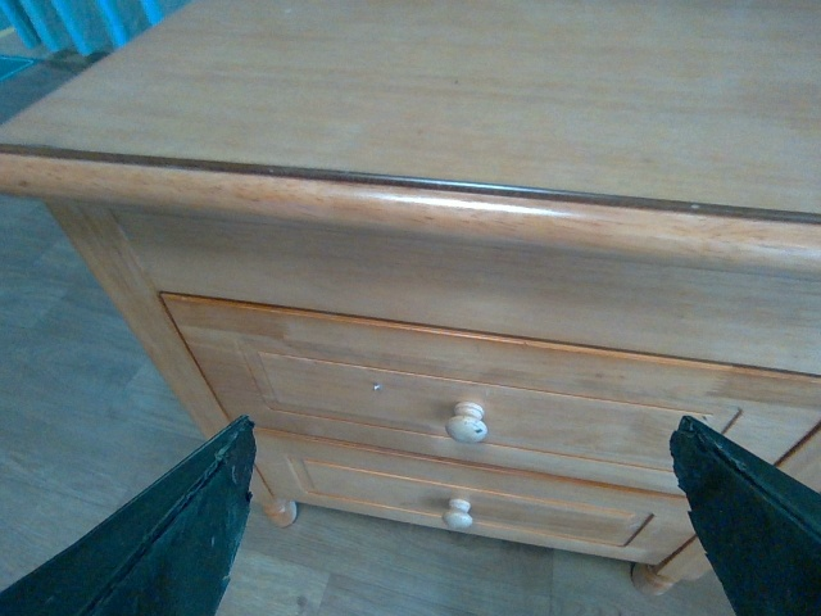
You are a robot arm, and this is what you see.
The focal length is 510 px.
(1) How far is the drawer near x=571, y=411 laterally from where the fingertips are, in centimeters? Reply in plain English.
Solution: Looks like 8.5 centimetres to the right.
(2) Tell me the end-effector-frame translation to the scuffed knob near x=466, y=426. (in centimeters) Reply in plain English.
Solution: You'd move 2.4 centimetres to the right, 13.9 centimetres down and 15.2 centimetres forward.
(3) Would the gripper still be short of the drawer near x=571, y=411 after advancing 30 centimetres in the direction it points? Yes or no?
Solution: no
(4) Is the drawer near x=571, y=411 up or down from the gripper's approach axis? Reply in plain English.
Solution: To aim directly at the drawer near x=571, y=411, the end effector must shift, in its own frame, down.
